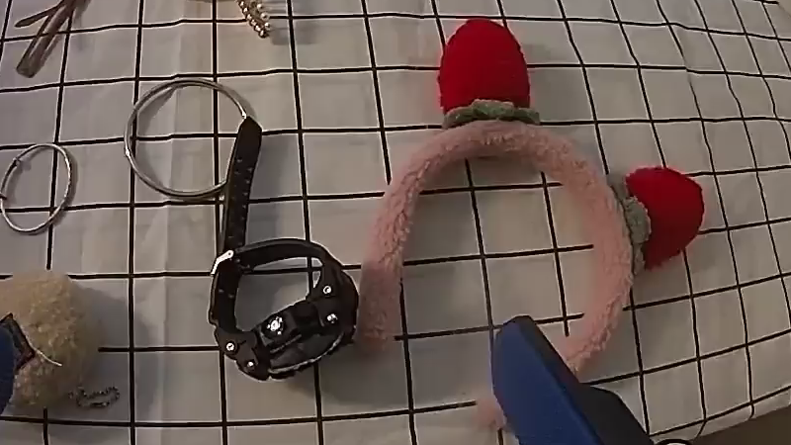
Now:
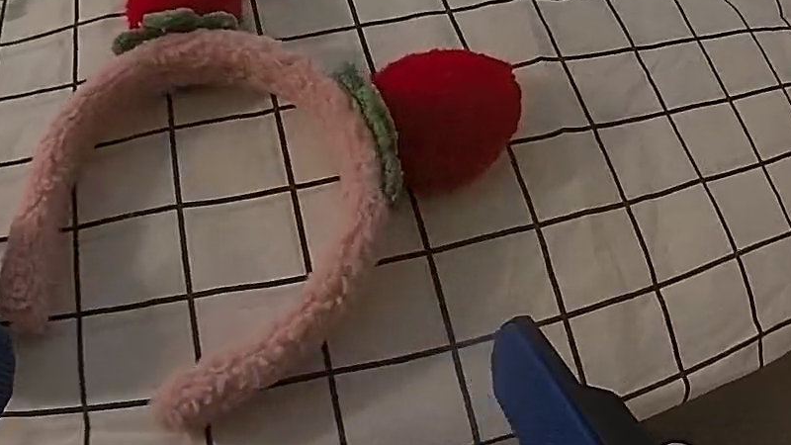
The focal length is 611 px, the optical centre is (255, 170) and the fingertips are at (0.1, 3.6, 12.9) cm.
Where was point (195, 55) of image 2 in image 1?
[512, 143]
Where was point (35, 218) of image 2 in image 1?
[392, 263]
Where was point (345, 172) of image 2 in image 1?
[607, 254]
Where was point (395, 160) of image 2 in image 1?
[640, 253]
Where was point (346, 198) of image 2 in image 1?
[609, 274]
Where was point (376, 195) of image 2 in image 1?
[629, 275]
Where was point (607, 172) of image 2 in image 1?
[731, 262]
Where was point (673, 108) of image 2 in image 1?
[772, 219]
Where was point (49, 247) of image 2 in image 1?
[397, 286]
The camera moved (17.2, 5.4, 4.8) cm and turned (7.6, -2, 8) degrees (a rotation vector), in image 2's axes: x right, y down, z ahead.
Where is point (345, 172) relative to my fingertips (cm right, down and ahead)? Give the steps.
In image 1: (607, 254)
Lens distortion: too large to triangulate
Depth by eye ~ 22.2 cm
Right of the camera = (x - centre x) * depth / focal length = (345 - 255) * 22.2 / 611 = 3.3 cm
Down from the camera = (y - centre y) * depth / focal length = (172 - 170) * 22.2 / 611 = 0.1 cm
From the fingertips = (right, down, depth) - fingertips = (3.3, 0.1, 22.2) - (0.1, 3.6, 12.9) = (3.2, -3.5, 9.3) cm
Between the fingers? no
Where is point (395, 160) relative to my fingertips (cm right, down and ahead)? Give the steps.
In image 1: (640, 253)
Lens distortion: too large to triangulate
Depth by eye ~ 21.3 cm
Right of the camera = (x - centre x) * depth / focal length = (395 - 255) * 21.3 / 611 = 4.9 cm
Down from the camera = (y - centre y) * depth / focal length = (160 - 170) * 21.3 / 611 = -0.3 cm
From the fingertips = (right, down, depth) - fingertips = (4.9, -0.3, 21.3) - (0.1, 3.6, 12.9) = (4.8, -3.9, 8.4) cm
Between the fingers? no
